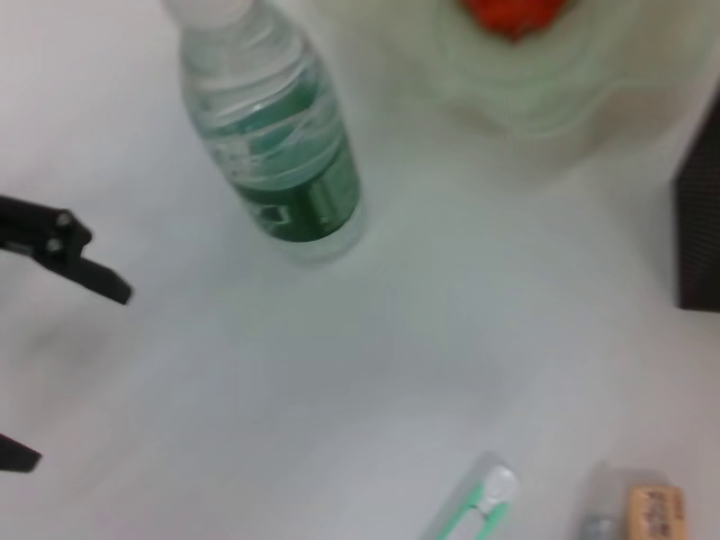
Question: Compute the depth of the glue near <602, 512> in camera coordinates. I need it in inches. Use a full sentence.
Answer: The glue near <602, 512> appears at a camera distance of 11.5 inches.

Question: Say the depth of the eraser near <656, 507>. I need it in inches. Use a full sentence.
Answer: From the viewpoint of this photo, the eraser near <656, 507> is 11.0 inches away.

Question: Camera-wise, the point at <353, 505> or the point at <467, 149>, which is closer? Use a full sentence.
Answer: When the point at <353, 505> and the point at <467, 149> are compared by distance to the camera, the closer is the point at <353, 505>.

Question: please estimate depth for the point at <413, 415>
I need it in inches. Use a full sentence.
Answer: The camera is separated from the point at <413, 415> by 12.5 inches.

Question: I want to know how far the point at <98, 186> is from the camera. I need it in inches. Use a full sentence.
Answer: The point at <98, 186> sits 15.6 inches from the camera.

